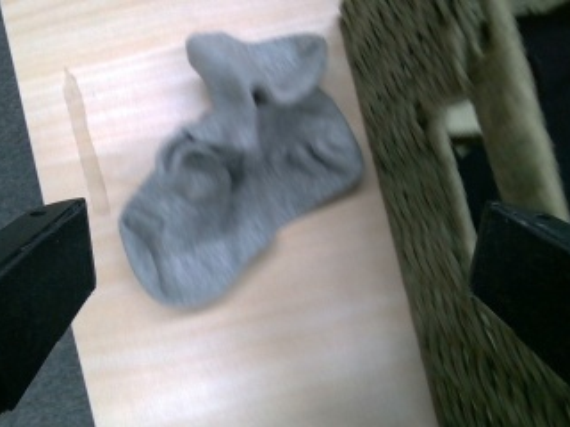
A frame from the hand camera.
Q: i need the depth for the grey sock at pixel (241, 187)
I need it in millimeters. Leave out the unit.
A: 212
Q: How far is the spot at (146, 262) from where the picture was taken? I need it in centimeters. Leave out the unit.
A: 20.6
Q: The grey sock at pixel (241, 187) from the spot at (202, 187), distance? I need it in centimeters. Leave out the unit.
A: 2.1
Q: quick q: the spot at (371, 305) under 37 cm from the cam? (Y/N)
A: Y
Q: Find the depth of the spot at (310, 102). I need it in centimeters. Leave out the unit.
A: 21.6
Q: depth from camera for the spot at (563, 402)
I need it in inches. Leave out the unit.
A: 4.7
